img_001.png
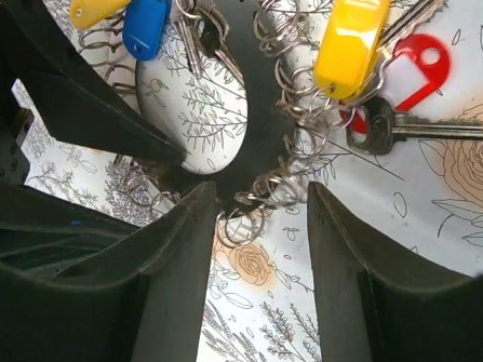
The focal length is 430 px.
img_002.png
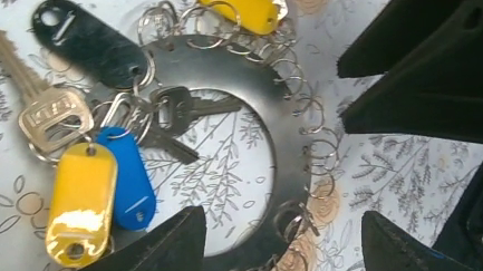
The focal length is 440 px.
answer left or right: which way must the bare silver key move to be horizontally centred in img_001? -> Left.
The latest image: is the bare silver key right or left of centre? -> Left.
